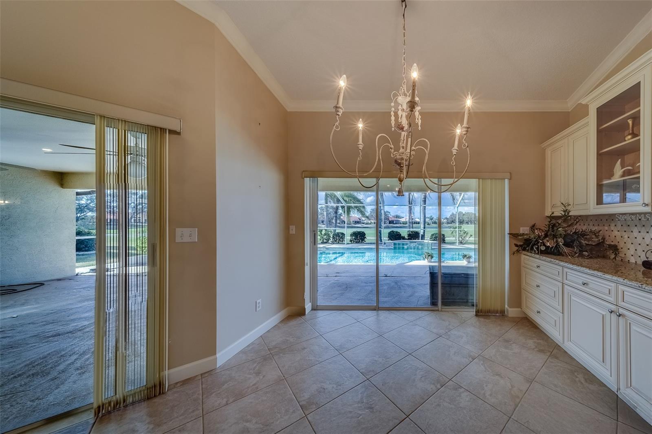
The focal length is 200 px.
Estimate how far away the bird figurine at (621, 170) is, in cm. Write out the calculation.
Endpoints: (611, 178), (632, 167)
Real span ≈ 21.7 cm
Span in pixels = √((632 − 611)² + (178 − 167)²) = 24 px
Depth = focal length × real span ÷ span in pixels = 200 × 21.7 ÷ 24 = 180.8 cm
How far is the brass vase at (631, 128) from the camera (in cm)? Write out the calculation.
Endpoints: (630, 118), (630, 140)
Real span ≈ 18.2 cm
Span in pixels = 140 − 118 = 22 px
Depth = focal length × real span ÷ span in pixels = 200 × 18.2 ÷ 22 = 165.5 cm
